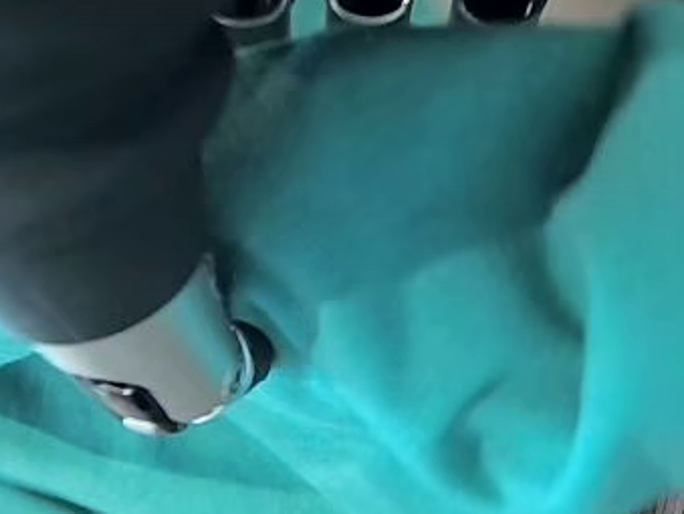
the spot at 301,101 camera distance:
0.113 m
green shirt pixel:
533,271
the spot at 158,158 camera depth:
0.060 m
